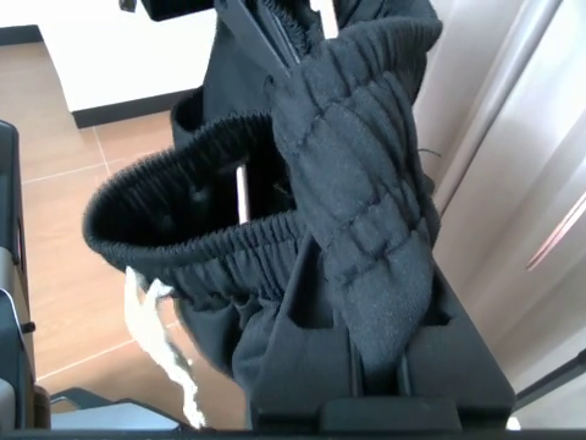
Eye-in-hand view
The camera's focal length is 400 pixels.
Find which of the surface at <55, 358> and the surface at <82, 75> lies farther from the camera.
The surface at <82, 75> is further away.

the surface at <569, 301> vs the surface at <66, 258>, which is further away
The surface at <66, 258> is further away.

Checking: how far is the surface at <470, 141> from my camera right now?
Around 0.932 m.

